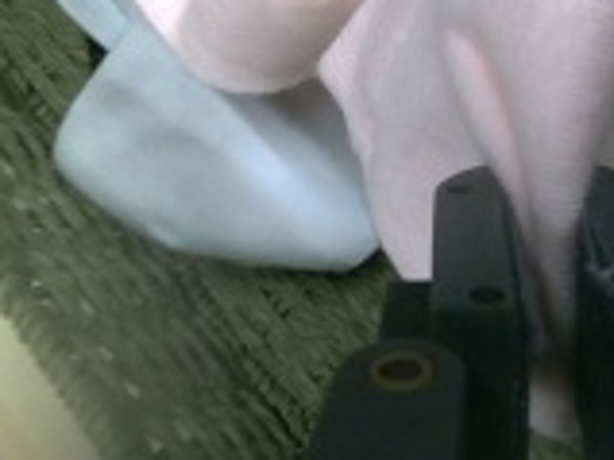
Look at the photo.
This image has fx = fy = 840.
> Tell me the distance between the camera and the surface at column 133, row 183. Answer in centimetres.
Approx. 21.6 cm
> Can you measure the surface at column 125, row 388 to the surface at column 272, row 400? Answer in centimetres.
Approx. 5.6 cm
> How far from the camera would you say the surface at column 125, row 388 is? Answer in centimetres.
Approx. 18.0 cm
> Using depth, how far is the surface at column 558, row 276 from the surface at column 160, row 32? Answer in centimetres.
Approx. 11.4 cm
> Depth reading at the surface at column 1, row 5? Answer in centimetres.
Approx. 25.9 cm
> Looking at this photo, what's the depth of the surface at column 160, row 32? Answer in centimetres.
Approx. 18.1 cm
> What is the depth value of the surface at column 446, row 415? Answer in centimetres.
Approx. 6.5 cm
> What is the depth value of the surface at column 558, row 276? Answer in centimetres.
Approx. 9.6 cm
